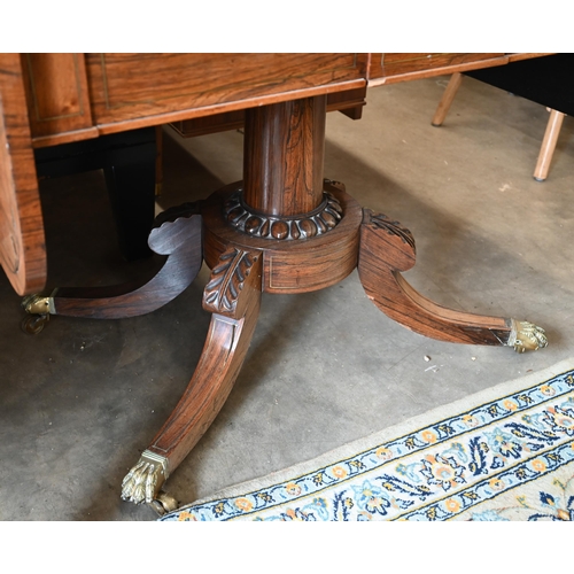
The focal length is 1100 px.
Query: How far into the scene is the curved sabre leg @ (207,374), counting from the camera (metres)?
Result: Around 2.00 meters.
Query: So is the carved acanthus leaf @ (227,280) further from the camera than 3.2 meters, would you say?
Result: No.
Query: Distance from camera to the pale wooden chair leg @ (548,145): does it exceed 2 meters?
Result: Yes.
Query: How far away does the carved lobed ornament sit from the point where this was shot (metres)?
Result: Around 2.02 meters.
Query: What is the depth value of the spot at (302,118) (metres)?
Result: Around 1.93 meters.
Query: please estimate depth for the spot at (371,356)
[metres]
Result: Around 2.26 meters.
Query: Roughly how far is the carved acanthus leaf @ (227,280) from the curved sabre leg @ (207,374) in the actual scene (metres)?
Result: Around 0.18 meters.
